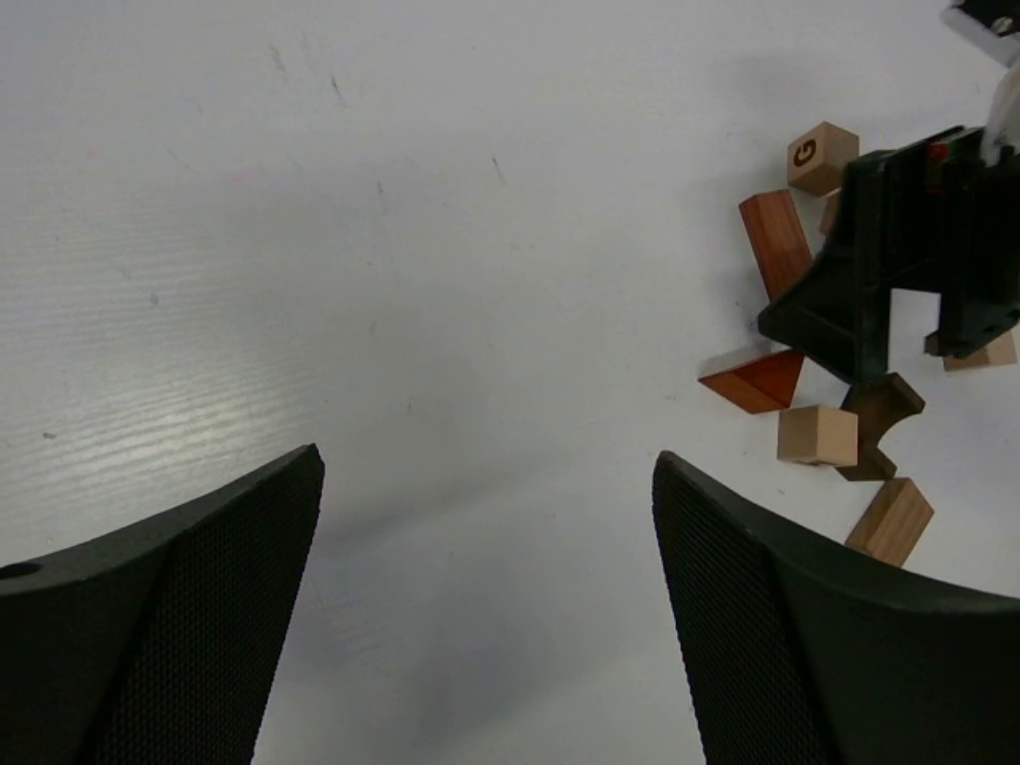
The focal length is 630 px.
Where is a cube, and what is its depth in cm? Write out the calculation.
Pixel: (816, 434)
Edges: (817, 407), (817, 464)
Size in pixels = 464 - 407 = 57 px
True size ≈ 3.1 cm
Depth = focal length * true size / size in pixels = 630 * 3.1 / 57 = 34.3 cm
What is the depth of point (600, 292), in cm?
33.4
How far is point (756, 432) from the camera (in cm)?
35.8
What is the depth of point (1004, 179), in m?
0.240
